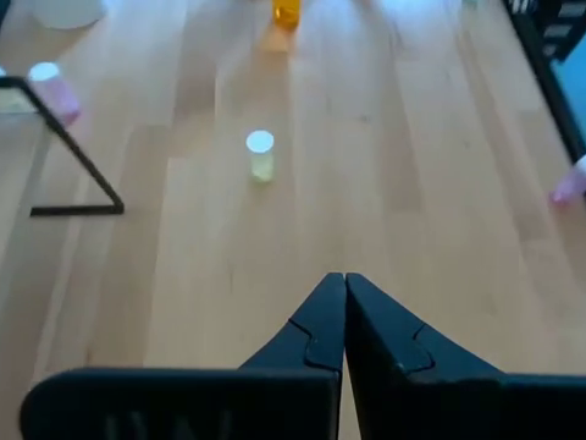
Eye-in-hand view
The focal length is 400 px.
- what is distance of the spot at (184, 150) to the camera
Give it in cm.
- Depth: 45.6 cm.
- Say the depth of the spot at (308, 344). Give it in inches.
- The depth is 2.6 in.
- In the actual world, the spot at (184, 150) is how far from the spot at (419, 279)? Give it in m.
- Estimated: 0.292 m.
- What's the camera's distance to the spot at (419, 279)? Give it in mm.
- I'd say 389 mm.
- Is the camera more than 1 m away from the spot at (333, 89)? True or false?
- false
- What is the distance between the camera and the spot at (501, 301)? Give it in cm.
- Its depth is about 37.9 cm.
